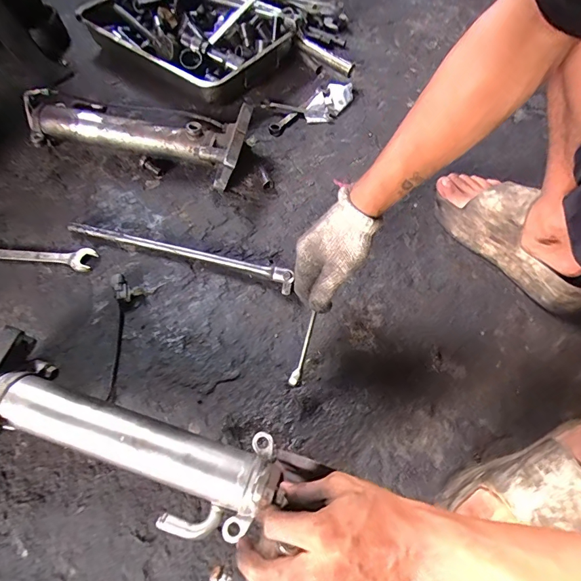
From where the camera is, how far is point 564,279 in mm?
562

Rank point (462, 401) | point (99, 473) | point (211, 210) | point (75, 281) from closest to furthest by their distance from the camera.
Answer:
point (99, 473), point (462, 401), point (75, 281), point (211, 210)

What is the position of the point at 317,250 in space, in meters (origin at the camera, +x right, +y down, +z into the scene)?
(0.030, -0.045, 0.437)

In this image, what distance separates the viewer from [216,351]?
51.7cm

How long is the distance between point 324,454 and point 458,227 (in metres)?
0.405

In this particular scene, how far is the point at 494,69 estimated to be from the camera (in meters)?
0.349

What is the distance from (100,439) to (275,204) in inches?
16.81

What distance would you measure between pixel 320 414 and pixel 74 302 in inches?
14.54

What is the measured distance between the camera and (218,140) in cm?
62.5

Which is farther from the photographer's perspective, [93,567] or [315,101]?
[315,101]

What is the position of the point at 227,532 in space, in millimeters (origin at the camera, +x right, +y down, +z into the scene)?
(-60, 228, 367)

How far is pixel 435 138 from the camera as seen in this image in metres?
0.389

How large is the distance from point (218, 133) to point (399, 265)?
360 mm

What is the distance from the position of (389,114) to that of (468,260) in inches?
14.42

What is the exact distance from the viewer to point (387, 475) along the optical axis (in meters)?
0.453

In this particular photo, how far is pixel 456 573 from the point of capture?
272 millimetres

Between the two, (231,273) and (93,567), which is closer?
(93,567)

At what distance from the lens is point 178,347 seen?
0.515m

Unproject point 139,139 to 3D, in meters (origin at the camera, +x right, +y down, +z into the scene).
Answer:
(-0.246, -0.246, 0.634)

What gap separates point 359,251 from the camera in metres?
0.429

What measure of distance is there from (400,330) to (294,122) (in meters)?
0.464

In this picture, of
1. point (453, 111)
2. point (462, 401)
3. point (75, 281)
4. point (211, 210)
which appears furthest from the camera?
point (211, 210)
